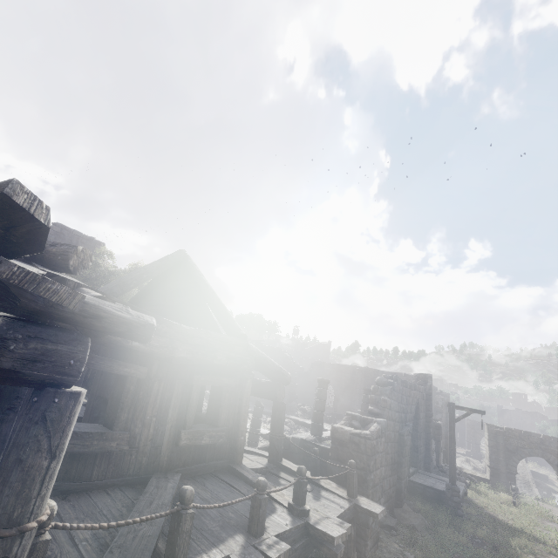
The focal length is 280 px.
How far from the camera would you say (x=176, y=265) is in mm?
11195

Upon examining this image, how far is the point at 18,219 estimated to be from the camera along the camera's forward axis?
70.0 inches

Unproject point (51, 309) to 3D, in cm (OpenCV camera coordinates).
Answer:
(-203, 27, 249)

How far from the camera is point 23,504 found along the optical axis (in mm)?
2285

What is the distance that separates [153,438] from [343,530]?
13.2 feet

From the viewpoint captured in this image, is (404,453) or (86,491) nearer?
(86,491)

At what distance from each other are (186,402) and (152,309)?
6.10 metres

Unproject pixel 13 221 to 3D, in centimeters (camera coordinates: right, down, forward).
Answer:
(-172, -37, 180)

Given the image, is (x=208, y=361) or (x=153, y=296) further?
(x=153, y=296)

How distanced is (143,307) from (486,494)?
24862 millimetres

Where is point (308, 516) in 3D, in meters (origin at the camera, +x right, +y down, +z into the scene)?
(0.57, 4.62, 5.42)

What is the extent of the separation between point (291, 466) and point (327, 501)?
180 cm

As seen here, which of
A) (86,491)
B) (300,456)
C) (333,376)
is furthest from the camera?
(333,376)

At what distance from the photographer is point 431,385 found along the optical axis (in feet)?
67.6

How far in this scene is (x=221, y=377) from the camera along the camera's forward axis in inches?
268

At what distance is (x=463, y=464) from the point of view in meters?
46.4

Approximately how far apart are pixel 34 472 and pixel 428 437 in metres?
22.9

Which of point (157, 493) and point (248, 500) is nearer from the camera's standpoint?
point (157, 493)

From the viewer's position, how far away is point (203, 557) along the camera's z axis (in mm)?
3602

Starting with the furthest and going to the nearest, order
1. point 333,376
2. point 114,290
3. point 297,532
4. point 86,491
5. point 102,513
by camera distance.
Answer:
1. point 333,376
2. point 114,290
3. point 297,532
4. point 86,491
5. point 102,513

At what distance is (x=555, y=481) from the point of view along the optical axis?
1794 inches

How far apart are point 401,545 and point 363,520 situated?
8.04ft

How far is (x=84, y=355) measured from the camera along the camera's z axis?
9.10 ft
